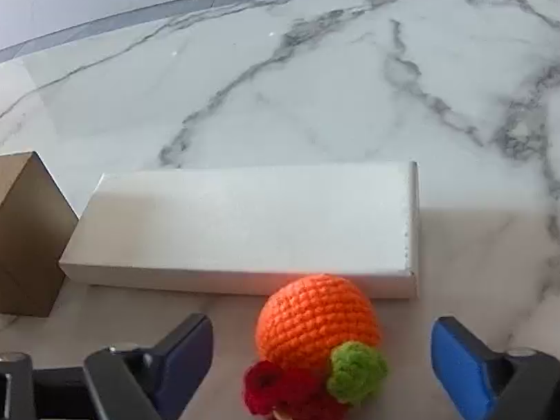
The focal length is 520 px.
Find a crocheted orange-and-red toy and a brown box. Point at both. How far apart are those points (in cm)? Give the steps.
Crocheted orange-and-red toy: pixel (318, 333), depth ≈ 15.6 cm
Brown box: pixel (6, 227), depth ≈ 19.9 cm
Difference across the image ≈ 14.1 cm
Depth difference = 19.9 - 15.6 = 4.3 cm
Total distance = √(difference across the image² + depth difference²) = √(14.1² + 4.3²) = 14.7 cm
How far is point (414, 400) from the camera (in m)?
0.172
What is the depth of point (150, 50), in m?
0.408
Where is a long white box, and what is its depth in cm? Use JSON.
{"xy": [241, 230], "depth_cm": 20.3}
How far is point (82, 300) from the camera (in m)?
0.227
